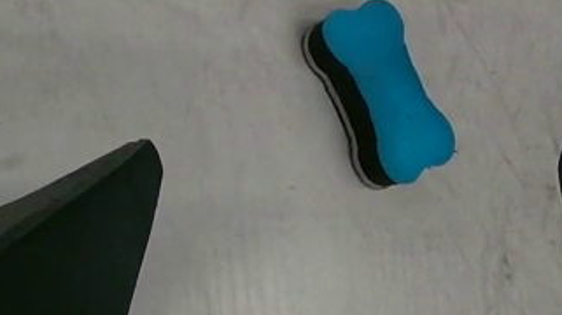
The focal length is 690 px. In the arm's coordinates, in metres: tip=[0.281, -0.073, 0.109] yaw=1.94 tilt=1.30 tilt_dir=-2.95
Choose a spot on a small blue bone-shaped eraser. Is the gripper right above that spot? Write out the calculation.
Small blue bone-shaped eraser: at (401, 137)
Where the gripper would land: (203, 220)
Gap right in the image ≈ 0.069 m
Gap up in the image ≈ 0.034 m
Image right, in the arm's axes = (cos(yaw), sin(yaw)) = (cos(1.94), sin(1.94)) = (-0.361, 0.933)
Image up, in the arm's axes = (-sin(yaw), cos(yaw)) = (-0.933, -0.361)
Move = gap right × image right + gap up × image up = 0.069 × (-0.361, 0.933) + 0.034 × (-0.933, -0.361) = (-0.057, 0.052) m
New position = tip + move = (0.281, -0.073) + (-0.057, 0.052) = (0.224, -0.021) m
Distance to move = √((-0.057)² + 0.052²) = 0.077 m
Lined up (within 0.02 m)? 0.077 ≥ 0.02, so no
